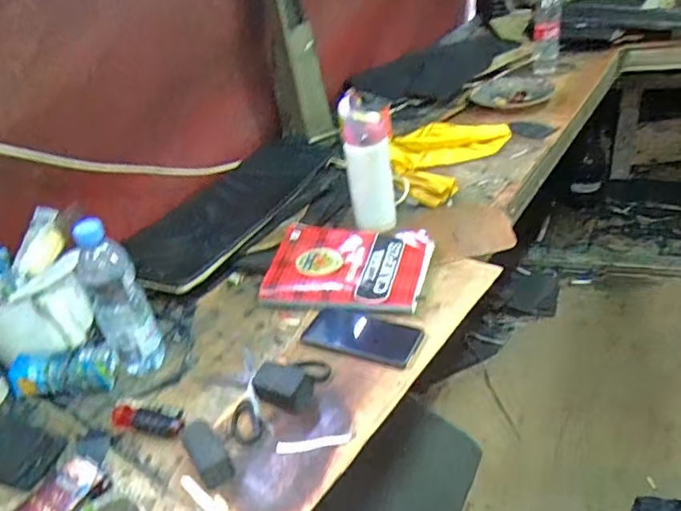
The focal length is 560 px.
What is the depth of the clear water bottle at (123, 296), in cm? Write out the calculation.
Edges: (83, 218), (148, 373)
True size ≈ 22.5 cm
Apparent size = √((148 − 83)² + (373 − 218)²) = 168 px
Distance from the camera = focal length × true size / apparent size = 560 × 22.5 / 168 = 75.0 cm
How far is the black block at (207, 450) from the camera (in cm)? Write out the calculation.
Edges: (191, 422), (224, 483)
True size ≈ 7.9 cm
Apparent size = √((224 − 191)² + (483 − 422)²) = 69 px
Distance from the camera = focal length × true size / apparent size = 560 × 7.9 / 69 = 64.1 cm
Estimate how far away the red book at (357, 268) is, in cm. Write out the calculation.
Edges: (269, 264), (427, 273)
True size ≈ 25.5 cm
Apparent size = √((427 − 269)² + (273 − 264)²) = 158 px
Distance from the camera = focal length × true size / apparent size = 560 × 25.5 / 158 = 90.4 cm
